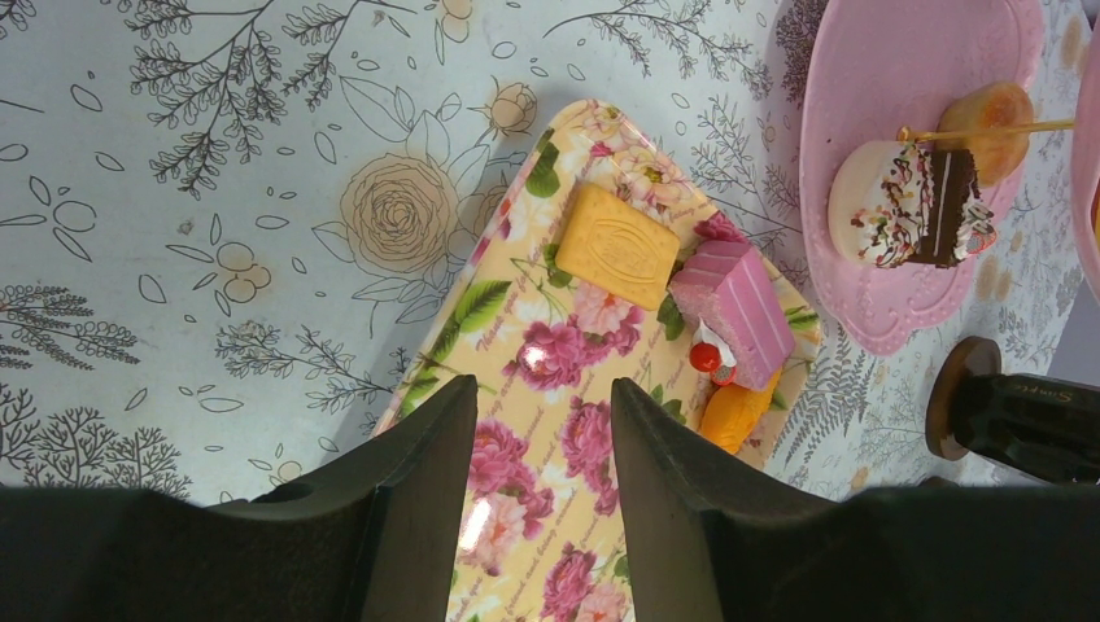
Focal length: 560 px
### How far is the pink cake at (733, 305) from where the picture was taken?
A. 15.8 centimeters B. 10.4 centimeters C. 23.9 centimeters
C

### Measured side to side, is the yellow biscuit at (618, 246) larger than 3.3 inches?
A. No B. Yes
A

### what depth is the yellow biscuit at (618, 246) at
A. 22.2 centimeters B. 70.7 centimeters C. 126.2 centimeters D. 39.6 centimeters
A

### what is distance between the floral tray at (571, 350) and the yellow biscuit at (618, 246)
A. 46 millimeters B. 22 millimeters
A

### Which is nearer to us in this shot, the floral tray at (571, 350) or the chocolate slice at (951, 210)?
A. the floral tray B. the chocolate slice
A

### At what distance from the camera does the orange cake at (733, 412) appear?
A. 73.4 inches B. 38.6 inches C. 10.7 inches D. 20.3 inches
C

